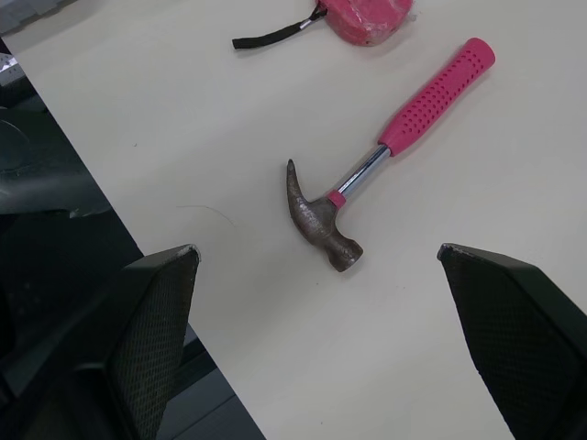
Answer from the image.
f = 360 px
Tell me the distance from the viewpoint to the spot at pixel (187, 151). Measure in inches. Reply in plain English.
From where the picture was taken, the spot at pixel (187, 151) is about 8.6 inches away.
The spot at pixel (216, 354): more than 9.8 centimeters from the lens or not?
yes
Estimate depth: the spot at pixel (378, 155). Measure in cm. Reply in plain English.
The camera sees the spot at pixel (378, 155) at a depth of 22.1 centimeters.
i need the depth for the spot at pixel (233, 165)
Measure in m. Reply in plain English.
The spot at pixel (233, 165) appears at a camera distance of 0.221 meters.
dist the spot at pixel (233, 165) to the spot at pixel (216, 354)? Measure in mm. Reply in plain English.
The distance from the spot at pixel (233, 165) to the spot at pixel (216, 354) is 111 millimeters.
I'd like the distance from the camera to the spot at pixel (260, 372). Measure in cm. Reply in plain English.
The z-distance from the camera to the spot at pixel (260, 372) is 20.4 centimeters.
